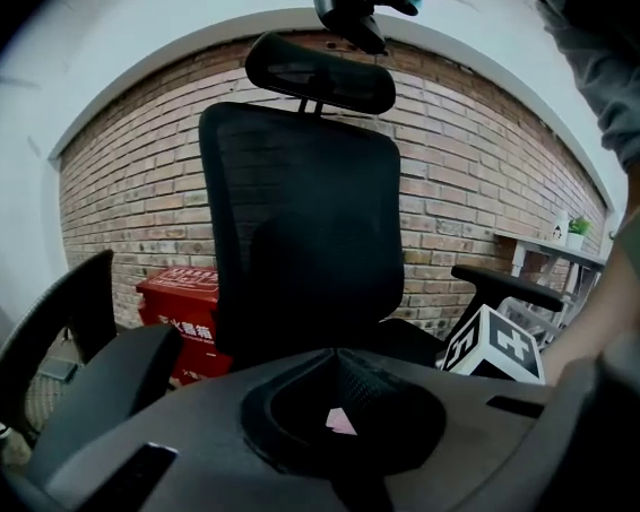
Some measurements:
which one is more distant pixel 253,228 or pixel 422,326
pixel 422,326

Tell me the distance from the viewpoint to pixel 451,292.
59 centimetres

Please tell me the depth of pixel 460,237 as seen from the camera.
54 centimetres

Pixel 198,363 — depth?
47 centimetres

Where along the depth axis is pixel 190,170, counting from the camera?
52 centimetres

